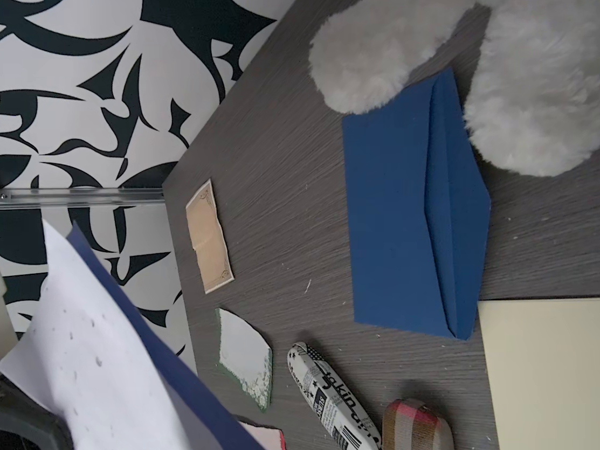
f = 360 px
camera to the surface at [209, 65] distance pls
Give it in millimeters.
586 millimeters
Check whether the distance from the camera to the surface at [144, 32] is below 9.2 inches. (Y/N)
N
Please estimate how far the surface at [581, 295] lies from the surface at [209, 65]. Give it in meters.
0.523 meters
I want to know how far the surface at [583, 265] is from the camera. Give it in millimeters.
304 millimeters
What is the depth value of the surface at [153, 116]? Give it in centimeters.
65.2 centimeters
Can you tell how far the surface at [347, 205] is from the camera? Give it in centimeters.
45.1 centimeters
